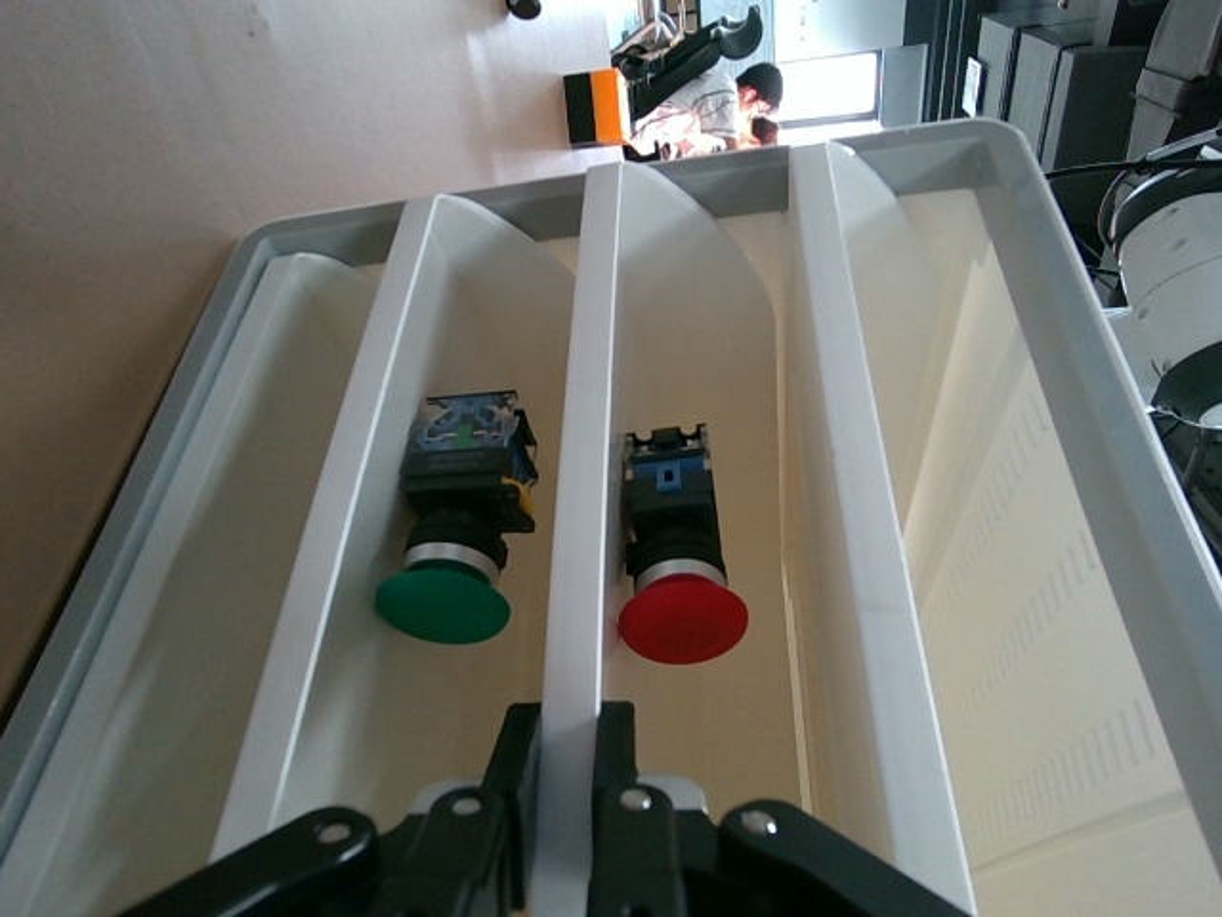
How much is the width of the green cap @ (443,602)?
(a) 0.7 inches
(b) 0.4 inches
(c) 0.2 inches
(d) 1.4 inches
(d)
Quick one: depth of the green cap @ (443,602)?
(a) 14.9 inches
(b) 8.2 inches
(b)
